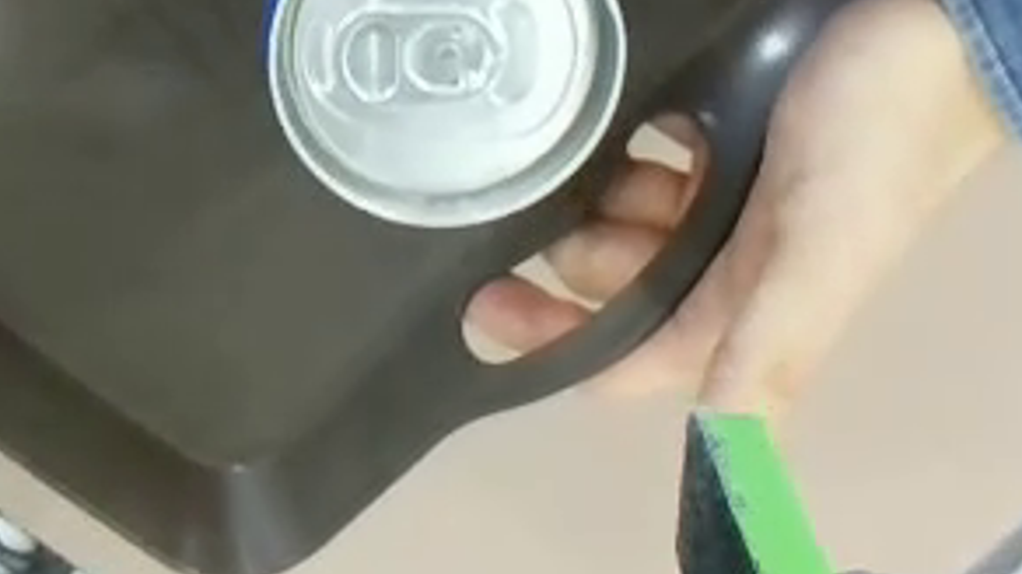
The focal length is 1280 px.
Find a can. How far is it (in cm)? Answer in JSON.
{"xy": [442, 12], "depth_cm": 18.0}
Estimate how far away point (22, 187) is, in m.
0.34
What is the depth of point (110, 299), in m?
0.35
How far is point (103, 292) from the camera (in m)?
0.35
